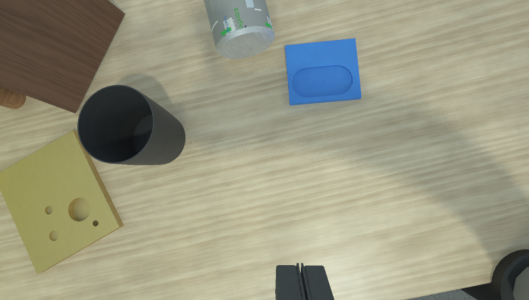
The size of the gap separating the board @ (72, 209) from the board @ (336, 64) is 10.5 in.
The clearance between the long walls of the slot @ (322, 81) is 1.5 in.
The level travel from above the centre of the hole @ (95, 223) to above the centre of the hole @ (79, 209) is 1.1 in.
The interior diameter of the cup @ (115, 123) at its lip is 3.0 in.
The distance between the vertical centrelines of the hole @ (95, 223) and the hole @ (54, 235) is 2.3 in.
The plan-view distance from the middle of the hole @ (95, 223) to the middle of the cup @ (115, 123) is 5.3 in.
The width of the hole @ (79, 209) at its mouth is 1.2 in.
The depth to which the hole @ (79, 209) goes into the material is 0.4 in.
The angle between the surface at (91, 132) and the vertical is 1°.
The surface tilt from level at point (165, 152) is 87°.
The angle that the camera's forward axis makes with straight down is 7°.
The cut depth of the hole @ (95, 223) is 0.4 in.
